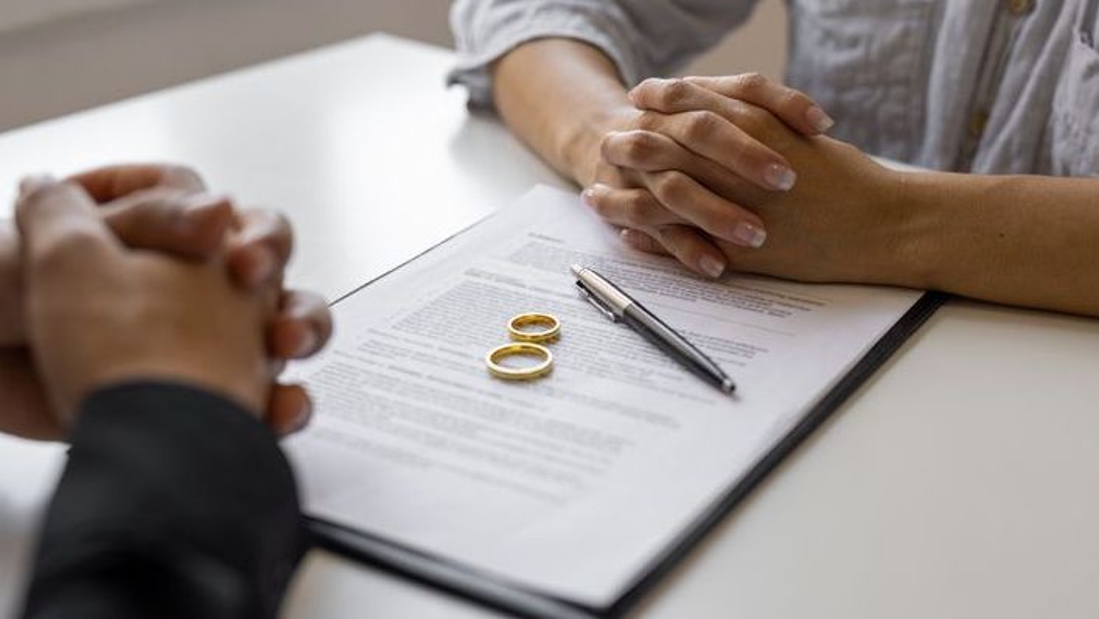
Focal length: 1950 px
far object the pen at (648, 325) vs the point at (678, 517): The pen at (648, 325)
the point at (855, 335) depth from viewpoint: 80.5 cm
the point at (546, 224)/the point at (600, 412) closer to camera: The point at (600, 412)
true distance the pen at (648, 325) to the document at (568, 425): 8.1 cm
line length the point at (855, 335) to the gold ring at (519, 370): 14.6 cm
measured depth of the gold ring at (519, 370): 75.8 cm
est. distance the point at (546, 224) to the point at (678, 517): 26.5 cm
